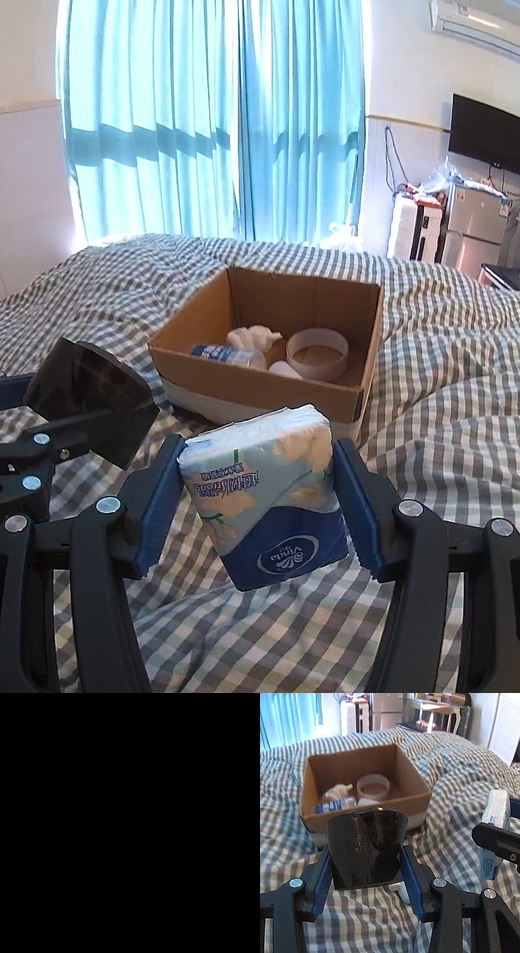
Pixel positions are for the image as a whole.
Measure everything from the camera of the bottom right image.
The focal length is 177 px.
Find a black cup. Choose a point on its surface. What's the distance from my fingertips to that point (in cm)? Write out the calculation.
Where the fingertips would meet: at (366, 850), depth ≈ 13.1 cm
Black cup: at (366, 848), depth ≈ 9.8 cm
Ahead = object depth - fingertip depth = 9.8 - 13.1 = -3.3 cm
Right of the fingertips ≈ 0.0 cm
Down from the fingertips ≈ -1.0 cm
Straight-line distance = √(ahead² + right² + down²) = √((-3.3)² + 0.0² + (-1.0)²) = 3.4 cm
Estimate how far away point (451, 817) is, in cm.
31.9
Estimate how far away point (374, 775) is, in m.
0.449
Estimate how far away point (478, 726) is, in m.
2.185
